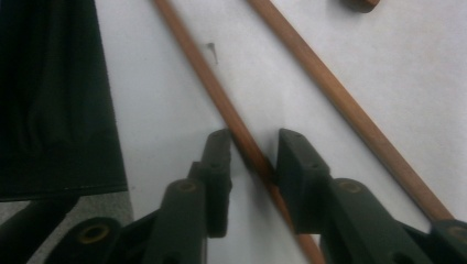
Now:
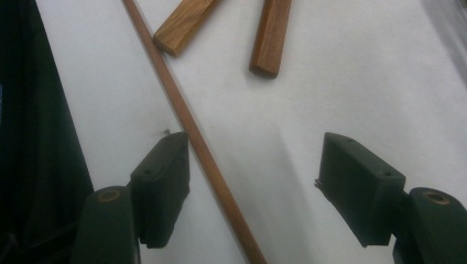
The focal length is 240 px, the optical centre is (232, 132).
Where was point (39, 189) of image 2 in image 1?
[46, 73]
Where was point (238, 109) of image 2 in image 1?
[306, 41]
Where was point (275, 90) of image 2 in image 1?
[360, 30]
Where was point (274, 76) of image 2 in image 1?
[368, 10]
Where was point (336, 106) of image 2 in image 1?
[426, 72]
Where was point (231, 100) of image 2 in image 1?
[301, 27]
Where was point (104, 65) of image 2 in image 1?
out of view
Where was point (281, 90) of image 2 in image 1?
[367, 32]
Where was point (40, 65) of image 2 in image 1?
out of view
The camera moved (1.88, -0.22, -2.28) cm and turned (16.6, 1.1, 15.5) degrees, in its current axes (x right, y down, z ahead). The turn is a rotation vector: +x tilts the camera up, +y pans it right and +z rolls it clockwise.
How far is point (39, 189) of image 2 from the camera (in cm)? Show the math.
Match in image 1: (46, 73)
Lens distortion: small
Corrected for the turn = (46, 73) rotated by (-16.6, -1.1, -15.5) degrees = (38, 196)
Disparity in y = 196 - 189 = 7 px, too small to triangulate
Depth ~ 17.0 cm
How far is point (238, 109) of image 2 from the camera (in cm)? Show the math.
Match in image 1: (306, 41)
Lens distortion: small
Corrected for the turn = (306, 41) rotated by (-16.6, -1.1, -15.5) degrees = (280, 100)
Disparity in x = 280 - 238 = 42 px
Pixels from centre = 280 - 232 = 48 px
Depth = (focal length * move right - pixels from centre * move ahead) / disparity = (240 * 1.88 - 48 * (-2.28)) / 42 = (451.2 - (-109.44)) / 42 = 560.64 / 42 = 13.3 cm
